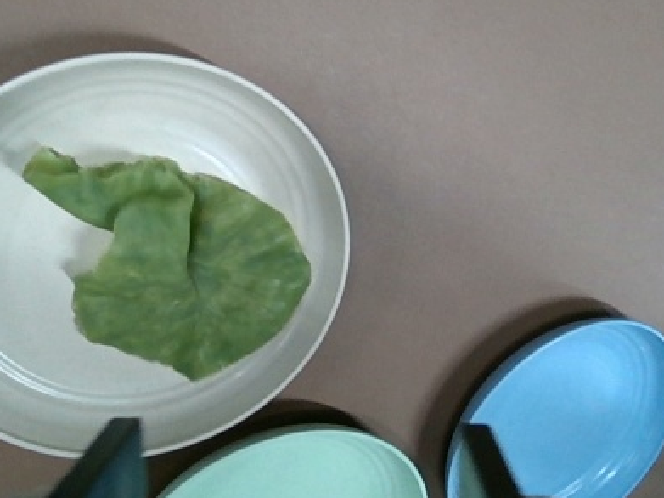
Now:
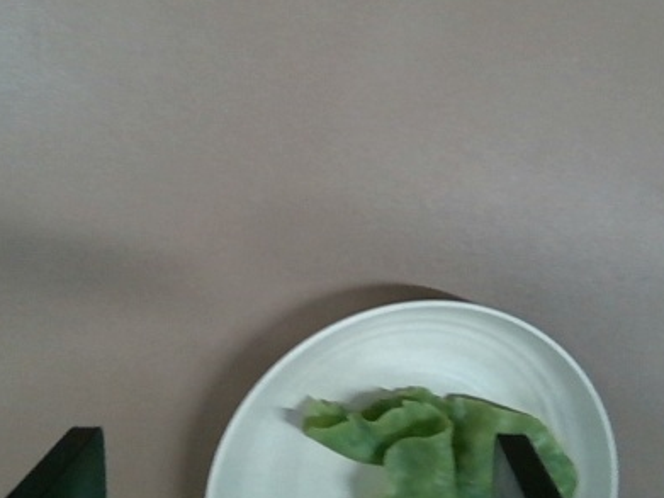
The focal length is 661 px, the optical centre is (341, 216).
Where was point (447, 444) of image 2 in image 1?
[185, 217]
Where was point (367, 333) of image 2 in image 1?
[115, 84]
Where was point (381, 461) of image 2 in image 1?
[110, 225]
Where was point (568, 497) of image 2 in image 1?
[300, 296]
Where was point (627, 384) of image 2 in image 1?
[377, 200]
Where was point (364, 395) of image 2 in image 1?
[102, 153]
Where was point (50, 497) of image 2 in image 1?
on the gripper
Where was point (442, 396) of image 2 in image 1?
[189, 173]
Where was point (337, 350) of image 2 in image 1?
[76, 95]
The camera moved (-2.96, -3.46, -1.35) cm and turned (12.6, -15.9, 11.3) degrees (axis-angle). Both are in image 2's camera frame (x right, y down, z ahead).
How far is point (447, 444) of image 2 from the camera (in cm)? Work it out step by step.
In image 1: (185, 217)
Lens distortion: small
Corrected for the turn = (185, 217) rotated by (-12.6, 15.9, -11.3) degrees = (387, 376)
Parallax in y = 376 - 444 = -68 px
Pixels from centre = 376 - 216 = 160 px
Depth = (focal length * move down - pixels from centre * move ahead) / parallax = (661 * (-3.46) - 160 * (-1.35)) / (-68) = (-2287.06 - (-216)) / (-68) = -2071.06 / (-68) = 30.5 cm
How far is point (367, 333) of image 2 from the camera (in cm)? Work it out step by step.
In image 1: (115, 84)
Lens distortion: small
Corrected for the turn = (115, 84) rotated by (-12.6, 15.9, -11.3) degrees = (302, 260)
Parallax in y = 260 - 333 = -73 px
Pixels from centre = 260 - 216 = 44 px
Depth = (focal length * move down - pixels from centre * move ahead) / parallax = (661 * (-3.46) - 44 * (-1.35)) / (-73) = (-2287.06 - (-59.4)) / (-73) = -2227.66 / (-73) = 30.5 cm
